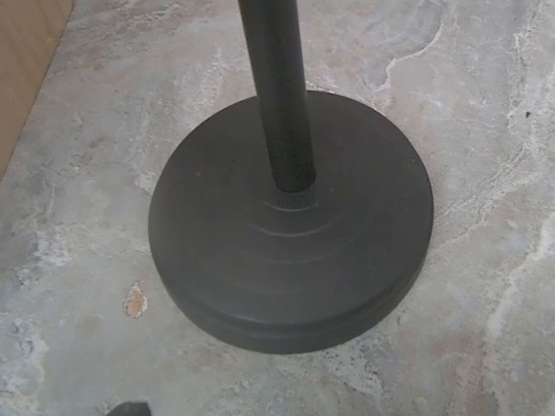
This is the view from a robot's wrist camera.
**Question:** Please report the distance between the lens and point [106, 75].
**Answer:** The depth is 27 cm.

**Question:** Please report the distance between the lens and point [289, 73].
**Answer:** The depth is 15 cm.

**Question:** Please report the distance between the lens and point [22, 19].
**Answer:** The depth is 26 cm.

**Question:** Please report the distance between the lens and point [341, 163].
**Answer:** The depth is 20 cm.

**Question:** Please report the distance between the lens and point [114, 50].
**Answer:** The depth is 28 cm.

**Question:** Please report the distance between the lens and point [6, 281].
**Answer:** The depth is 21 cm.

